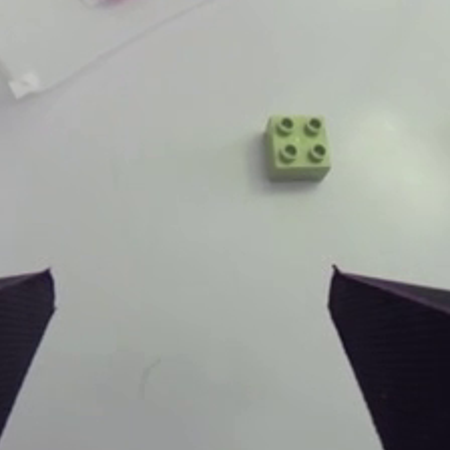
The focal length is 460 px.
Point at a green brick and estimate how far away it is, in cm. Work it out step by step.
Location: (298, 145)
Edge pixels: (297, 115), (297, 179)
Apparent span = 179 - 115 = 64 px
Physical span ≈ 3.5 cm
Distance = focal length * physical span / apparent span = 460 * 3.5 / 64 = 25.2 cm
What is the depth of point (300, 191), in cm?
24.9
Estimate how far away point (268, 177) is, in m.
0.252
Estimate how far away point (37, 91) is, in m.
0.273
